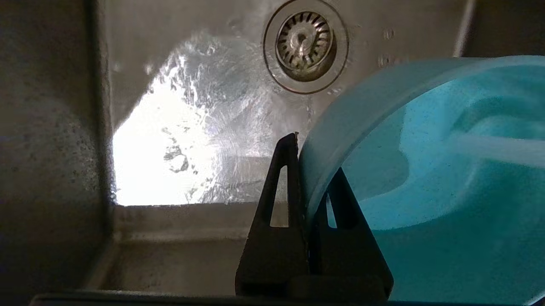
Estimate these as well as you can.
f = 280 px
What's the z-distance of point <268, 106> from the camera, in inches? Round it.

15 inches

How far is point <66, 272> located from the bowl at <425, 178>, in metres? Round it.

0.30 metres

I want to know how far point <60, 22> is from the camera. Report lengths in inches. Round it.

9 inches

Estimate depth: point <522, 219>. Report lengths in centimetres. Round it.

14 centimetres

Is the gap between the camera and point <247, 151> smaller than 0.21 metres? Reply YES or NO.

NO

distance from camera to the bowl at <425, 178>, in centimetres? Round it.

16 centimetres

